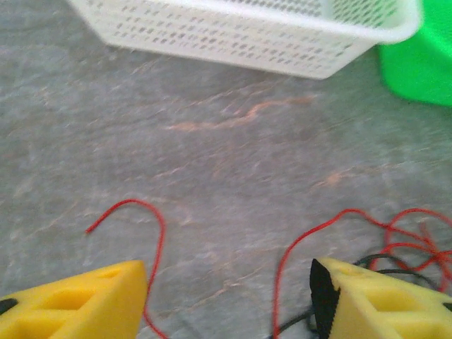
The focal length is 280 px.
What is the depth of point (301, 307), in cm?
24.4
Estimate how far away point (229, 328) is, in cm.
23.3
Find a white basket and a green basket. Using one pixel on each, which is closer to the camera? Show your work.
White basket: at (304, 38), depth ≈ 24.9 cm
Green basket: at (417, 65), depth ≈ 28.0 cm
Compare the depths: 24.9 < 28.0
Answer: white basket
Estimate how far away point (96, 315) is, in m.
0.063
